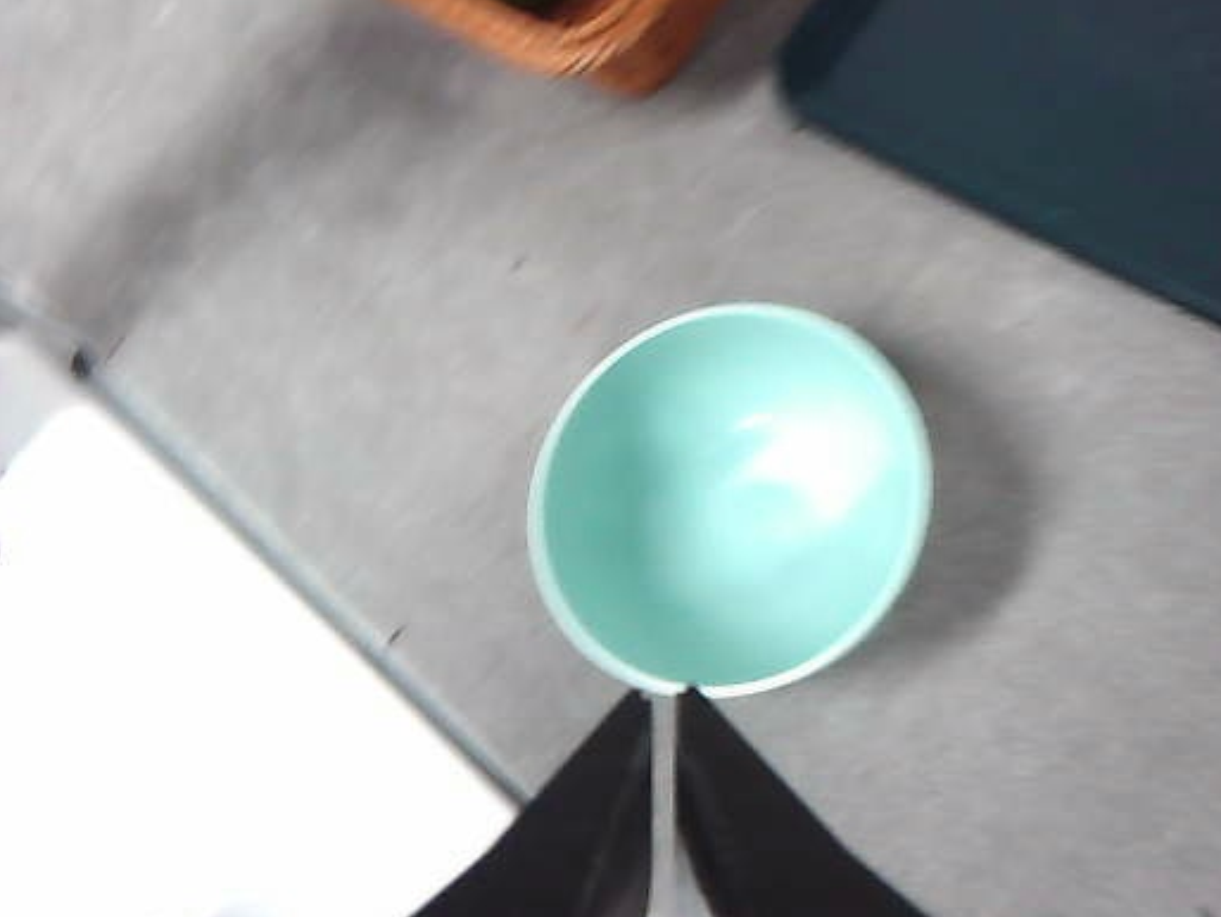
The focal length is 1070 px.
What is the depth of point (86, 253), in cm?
53.5
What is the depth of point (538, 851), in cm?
8.6
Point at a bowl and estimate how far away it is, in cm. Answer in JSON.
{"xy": [732, 497], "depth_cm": 36.4}
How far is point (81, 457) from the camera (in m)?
0.489
